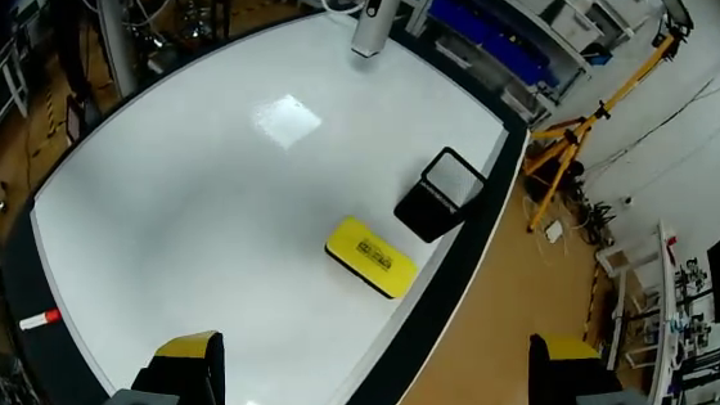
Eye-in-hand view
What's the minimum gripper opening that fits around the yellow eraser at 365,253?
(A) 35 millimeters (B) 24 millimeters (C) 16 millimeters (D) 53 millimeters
D
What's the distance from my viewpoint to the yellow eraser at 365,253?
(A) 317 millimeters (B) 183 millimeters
A
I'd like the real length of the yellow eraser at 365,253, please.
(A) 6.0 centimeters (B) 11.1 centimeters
B
